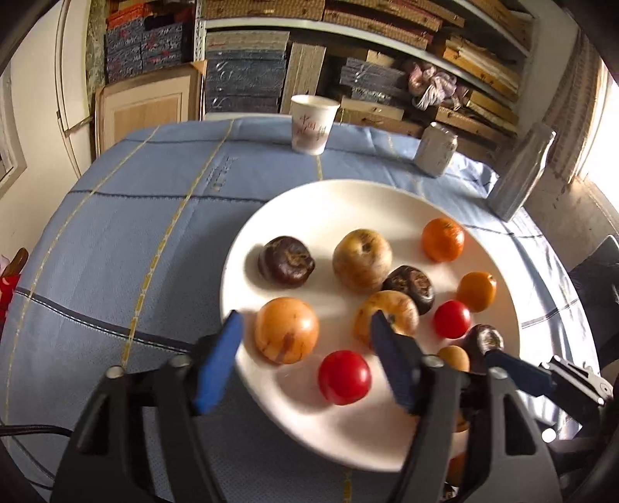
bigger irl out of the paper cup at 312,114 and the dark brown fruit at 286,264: the paper cup
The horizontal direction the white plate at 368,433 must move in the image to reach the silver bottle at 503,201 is right.
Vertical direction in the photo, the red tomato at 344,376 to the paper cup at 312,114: up.
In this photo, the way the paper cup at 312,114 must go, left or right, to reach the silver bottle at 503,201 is right.
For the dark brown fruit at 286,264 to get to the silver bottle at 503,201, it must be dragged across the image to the right.
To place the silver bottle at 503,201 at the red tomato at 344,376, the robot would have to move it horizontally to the left in the image.
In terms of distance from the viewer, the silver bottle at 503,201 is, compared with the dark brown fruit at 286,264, farther.
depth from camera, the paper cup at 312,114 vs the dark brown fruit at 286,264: farther
